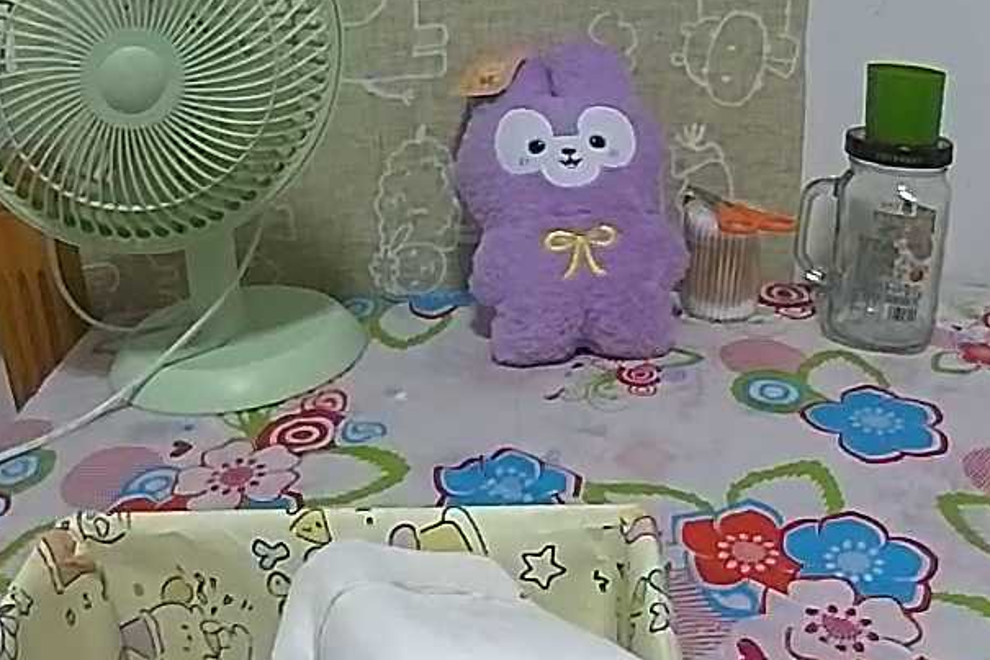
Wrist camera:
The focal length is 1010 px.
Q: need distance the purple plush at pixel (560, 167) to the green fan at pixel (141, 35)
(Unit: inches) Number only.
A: 11.0
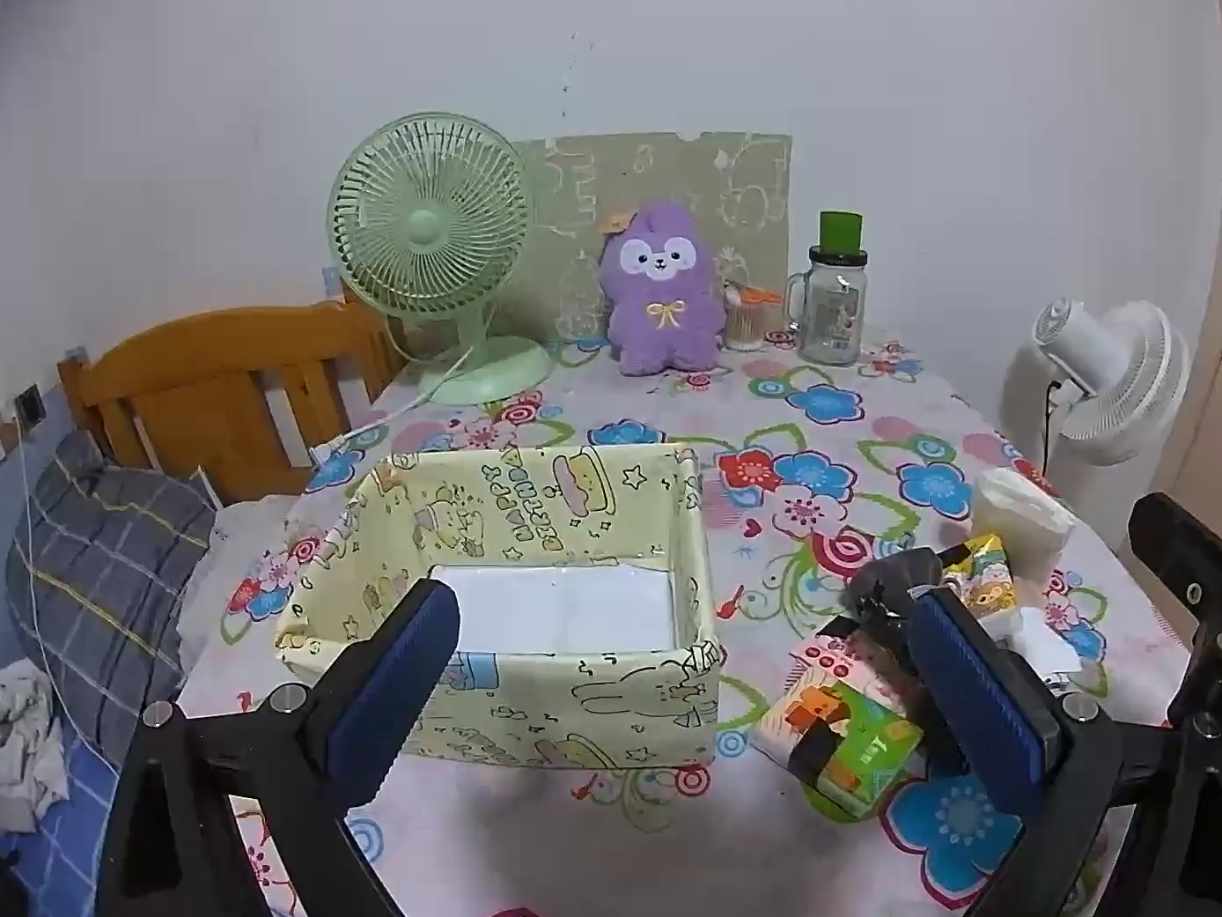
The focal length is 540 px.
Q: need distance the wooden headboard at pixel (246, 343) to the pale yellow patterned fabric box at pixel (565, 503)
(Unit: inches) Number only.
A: 28.6
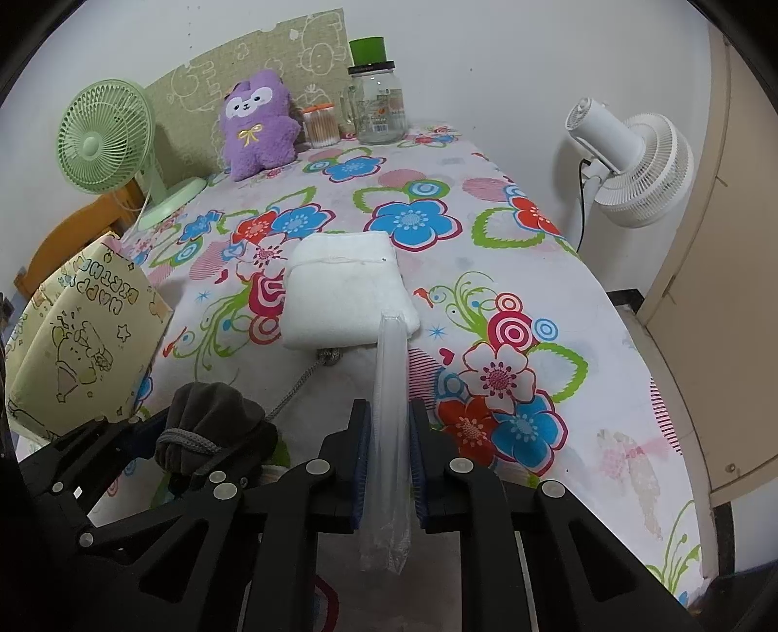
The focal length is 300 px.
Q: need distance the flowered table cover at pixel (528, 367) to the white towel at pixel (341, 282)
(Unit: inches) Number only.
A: 4.5
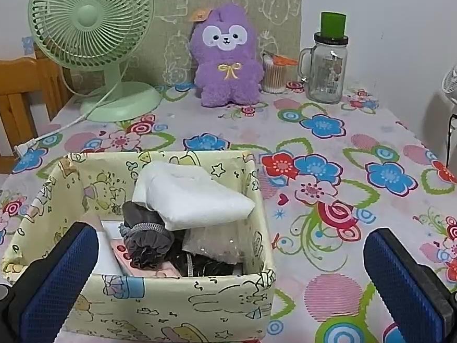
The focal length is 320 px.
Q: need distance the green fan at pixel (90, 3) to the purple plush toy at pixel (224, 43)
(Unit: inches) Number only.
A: 11.0
